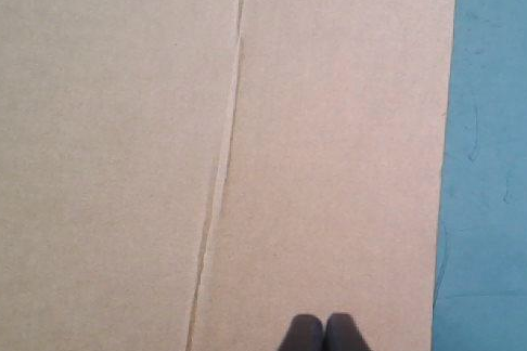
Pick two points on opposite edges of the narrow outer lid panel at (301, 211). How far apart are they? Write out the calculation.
True size ≈ 9.8 cm
Opposite edges: (214, 206), (436, 221)
Size in pixels = √((436 − 214)² + (221 − 206)²) = 223 px
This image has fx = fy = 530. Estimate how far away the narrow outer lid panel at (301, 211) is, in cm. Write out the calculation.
Depth = focal length × true size ÷ size in pixels = 530 × 9.8 ÷ 223 = 23.3 cm
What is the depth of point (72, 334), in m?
0.229
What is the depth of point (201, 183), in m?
0.240
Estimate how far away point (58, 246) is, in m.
0.237
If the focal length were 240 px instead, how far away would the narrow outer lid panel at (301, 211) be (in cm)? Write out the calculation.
Depth = focal length × true size ÷ size in pixels = 240 × 9.8 ÷ 223 = 10.5 cm
